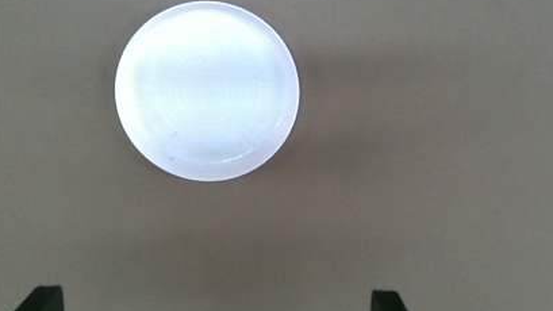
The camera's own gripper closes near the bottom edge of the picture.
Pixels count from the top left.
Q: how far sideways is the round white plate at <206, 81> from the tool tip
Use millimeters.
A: 37 to the left
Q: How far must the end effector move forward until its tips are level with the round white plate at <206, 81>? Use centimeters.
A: 38.1
